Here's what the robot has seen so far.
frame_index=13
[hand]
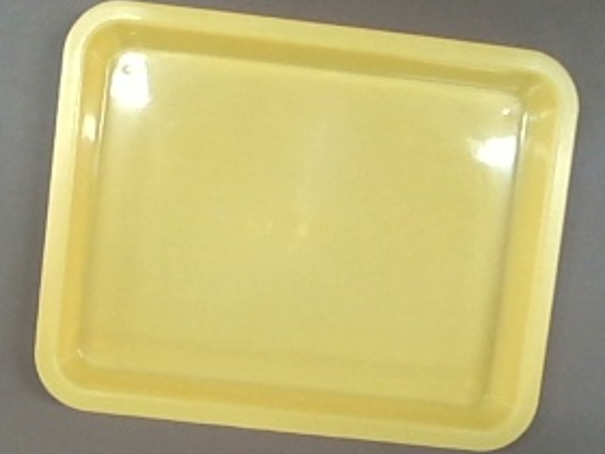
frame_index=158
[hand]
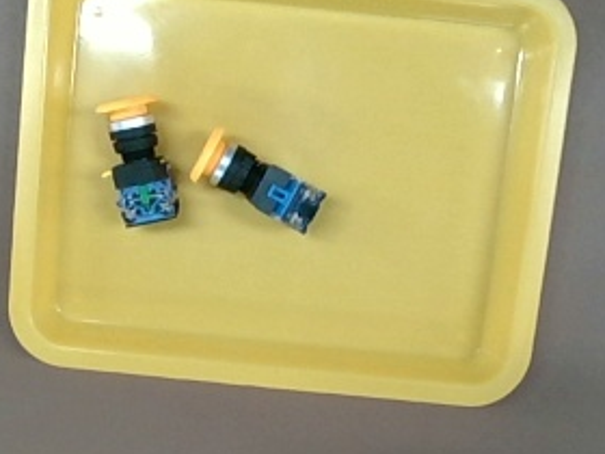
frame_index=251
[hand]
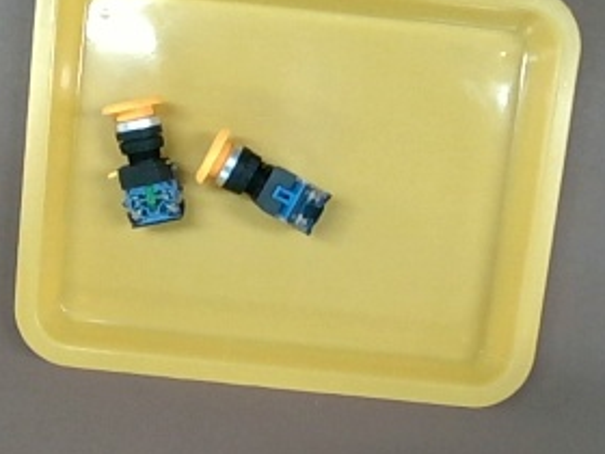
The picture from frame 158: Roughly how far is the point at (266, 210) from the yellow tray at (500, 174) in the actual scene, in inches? 6.3 inches
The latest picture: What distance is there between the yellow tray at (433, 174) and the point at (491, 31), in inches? 3.9 inches
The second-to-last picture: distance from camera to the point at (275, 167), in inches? 20.2 inches
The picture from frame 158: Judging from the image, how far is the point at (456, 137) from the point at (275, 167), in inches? 5.0 inches
